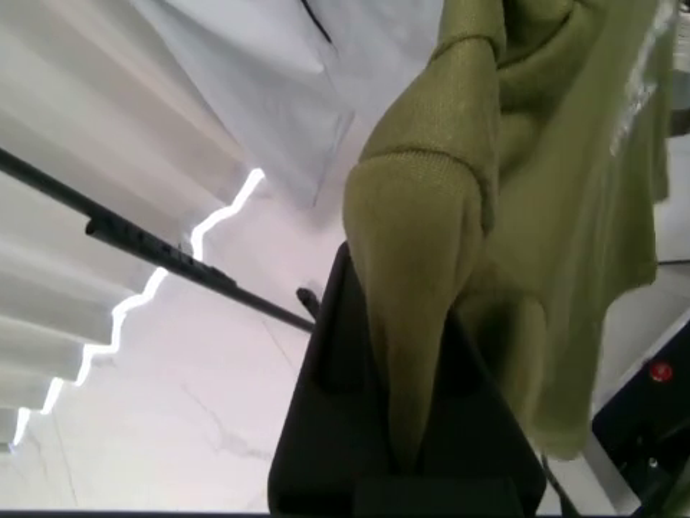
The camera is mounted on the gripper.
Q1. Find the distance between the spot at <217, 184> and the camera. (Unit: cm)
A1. Roughly 147.3 cm from the viewpoint.

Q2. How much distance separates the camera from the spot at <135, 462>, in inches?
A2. About 52.6 in from the camera.

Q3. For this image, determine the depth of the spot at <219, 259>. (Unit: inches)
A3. I'd estimate 58.6 in.

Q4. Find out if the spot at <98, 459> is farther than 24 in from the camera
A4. Yep

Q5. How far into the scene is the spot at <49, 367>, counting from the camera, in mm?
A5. It's 1467 mm away.

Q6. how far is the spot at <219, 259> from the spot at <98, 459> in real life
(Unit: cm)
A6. 70.7 cm

